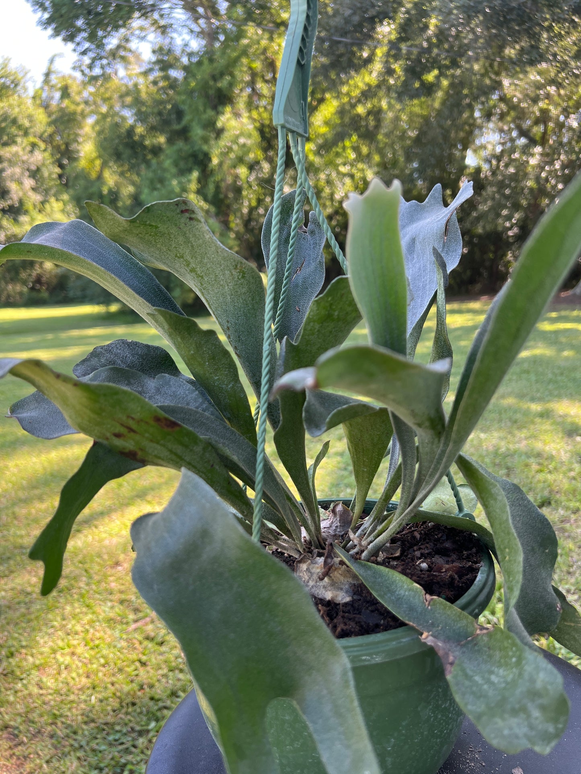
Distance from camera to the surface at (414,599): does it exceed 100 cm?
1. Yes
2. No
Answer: 2.
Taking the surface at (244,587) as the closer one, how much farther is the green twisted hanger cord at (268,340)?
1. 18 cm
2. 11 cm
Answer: 2.
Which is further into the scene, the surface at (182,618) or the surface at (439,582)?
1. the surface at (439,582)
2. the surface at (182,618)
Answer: 1.
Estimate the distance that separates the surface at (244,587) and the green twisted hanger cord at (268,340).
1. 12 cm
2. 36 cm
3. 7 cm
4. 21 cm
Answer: 4.
